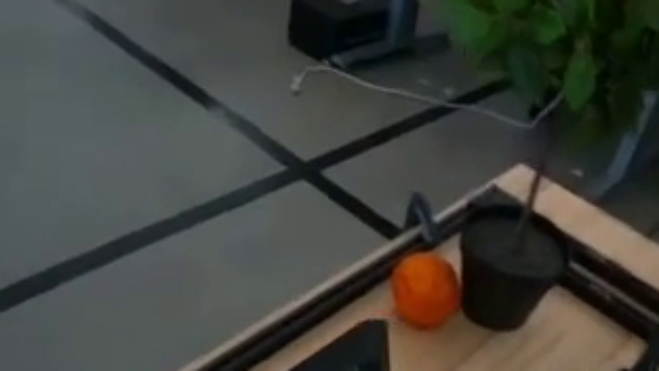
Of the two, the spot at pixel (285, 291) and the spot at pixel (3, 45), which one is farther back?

The spot at pixel (3, 45).

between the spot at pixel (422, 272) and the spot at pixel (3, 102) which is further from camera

The spot at pixel (3, 102).

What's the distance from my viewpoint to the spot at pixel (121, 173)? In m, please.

2.27 m.

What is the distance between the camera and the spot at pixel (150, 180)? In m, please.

2.25 m.

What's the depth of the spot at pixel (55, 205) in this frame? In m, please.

2.12 m.

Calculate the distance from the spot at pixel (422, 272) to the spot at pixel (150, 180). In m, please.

1.68 m.

